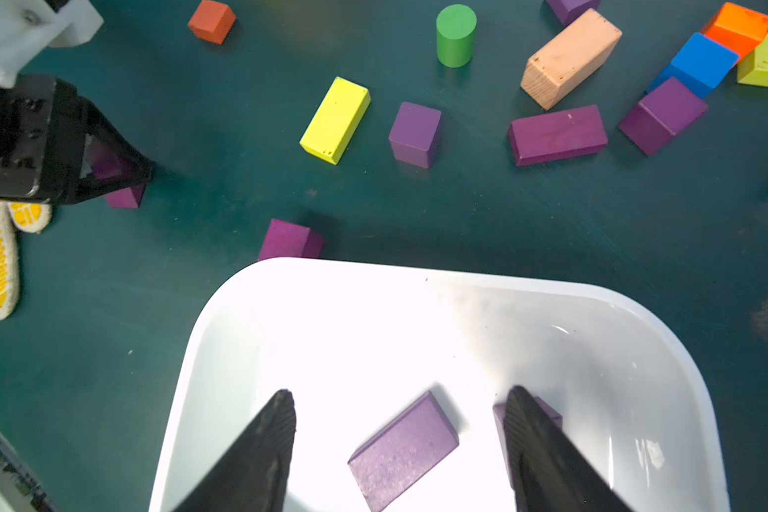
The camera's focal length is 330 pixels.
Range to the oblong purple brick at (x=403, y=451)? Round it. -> About 20 centimeters
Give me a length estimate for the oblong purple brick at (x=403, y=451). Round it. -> About 6 centimeters
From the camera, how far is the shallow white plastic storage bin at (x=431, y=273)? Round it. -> About 17 centimeters
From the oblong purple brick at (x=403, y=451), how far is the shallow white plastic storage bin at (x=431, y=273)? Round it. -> About 11 centimeters
